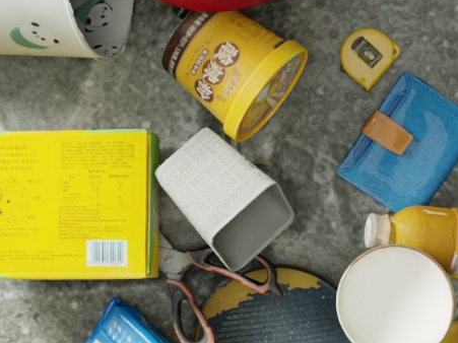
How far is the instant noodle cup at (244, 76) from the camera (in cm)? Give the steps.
Opposite edges: (176, 28), (282, 103)
Actual size: about 13.5 cm
Size in the image = sqrt((282 - 176)^2 + (103 - 28)^2) = 130 px
Focal length: about 930 px
Distance from the camera = focal length * actual size / size in the image = 930 * 13.5 / 130 = 96.6 cm
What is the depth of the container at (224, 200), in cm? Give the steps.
Opposite edges: (182, 145), (269, 244)
Actual size: about 13.7 cm
Size in the image = sqrt((269 - 182)^2 + (244 - 145)^2) = 132 px
Distance from the camera = focal length * actual size / size in the image = 930 * 13.7 / 132 = 96.5 cm
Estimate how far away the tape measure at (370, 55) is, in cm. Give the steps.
Opposite edges: (384, 33), (348, 75)
Actual size: about 5.9 cm
Size in the image = sqrt((384 - 348)^2 + (75 - 33)^2) = 55 px
Distance from the camera = focal length * actual size / size in the image = 930 * 5.9 / 55 = 99.8 cm
